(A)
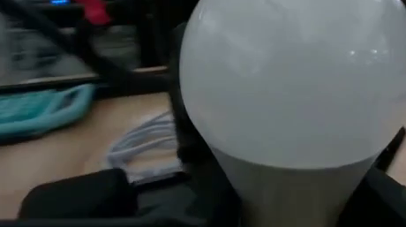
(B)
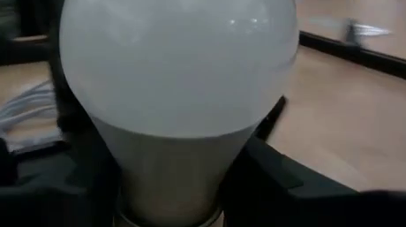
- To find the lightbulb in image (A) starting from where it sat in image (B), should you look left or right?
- right
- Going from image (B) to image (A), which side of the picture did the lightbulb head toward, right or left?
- right
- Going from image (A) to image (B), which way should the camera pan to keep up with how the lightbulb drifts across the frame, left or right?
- left
